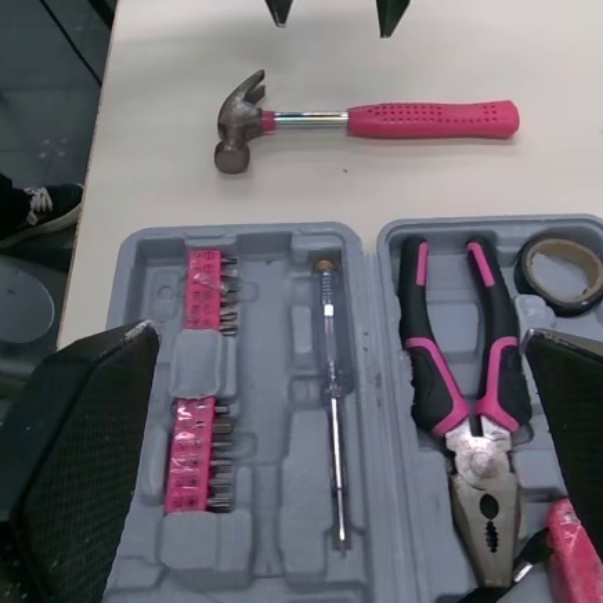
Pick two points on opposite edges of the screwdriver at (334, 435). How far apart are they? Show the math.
Physical size ~ 12.9 cm
Edge pixels: (326, 260), (341, 554)
Apparent size = sqrt((341 - 326)**2 + (554 - 260)**2) = 294 px
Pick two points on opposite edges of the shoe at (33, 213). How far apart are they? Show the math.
Physical size ~ 9.6 cm
Edge pixels: (26, 188), (40, 234)
Apparent size = sqrt((40 - 26)**2 + (234 - 188)**2) = 48 px
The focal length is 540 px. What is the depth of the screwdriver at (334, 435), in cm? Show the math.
Distance = focal length * physical size / apparent size = 540 * 12.9 / 294 = 23.7 cm
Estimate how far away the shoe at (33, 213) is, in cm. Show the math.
Distance = focal length * physical size / apparent size = 540 * 9.6 / 48 = 108.0 cm
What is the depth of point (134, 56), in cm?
37.7
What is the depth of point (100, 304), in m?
0.274
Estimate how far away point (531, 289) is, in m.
0.255
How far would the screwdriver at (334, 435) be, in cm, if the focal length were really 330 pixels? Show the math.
Distance = focal length * physical size / apparent size = 330 * 12.9 / 294 = 14.5 cm
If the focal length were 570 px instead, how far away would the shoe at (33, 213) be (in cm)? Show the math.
Distance = focal length * physical size / apparent size = 570 * 9.6 / 48 = 114.0 cm
